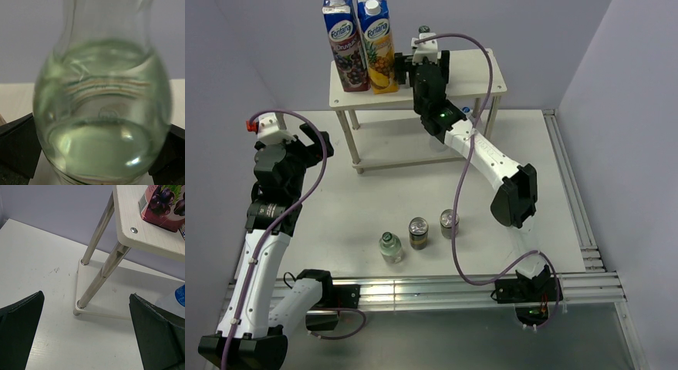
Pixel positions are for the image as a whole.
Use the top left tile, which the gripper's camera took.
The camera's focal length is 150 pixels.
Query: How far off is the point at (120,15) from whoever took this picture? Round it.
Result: 10 inches
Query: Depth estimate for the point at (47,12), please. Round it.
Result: 9 inches
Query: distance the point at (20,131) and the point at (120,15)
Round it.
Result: 9 inches
